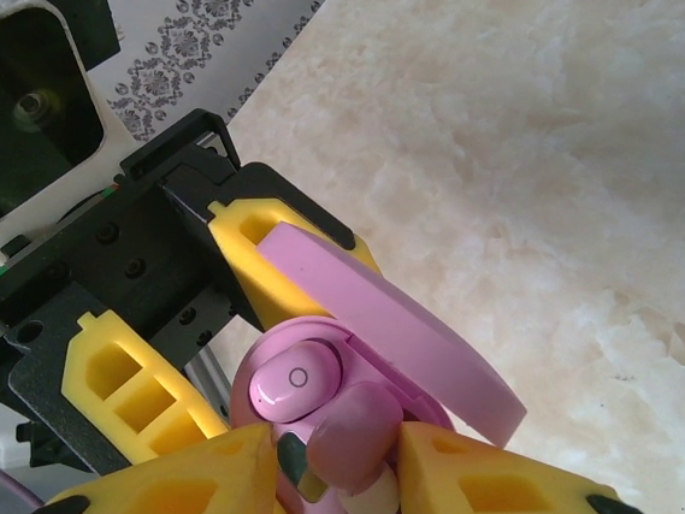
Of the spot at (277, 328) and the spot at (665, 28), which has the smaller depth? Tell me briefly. Closer: the spot at (277, 328)
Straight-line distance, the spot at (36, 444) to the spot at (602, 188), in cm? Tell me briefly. Roughly 44.3 cm.
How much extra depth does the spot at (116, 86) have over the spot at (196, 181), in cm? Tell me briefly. by 42.6 cm
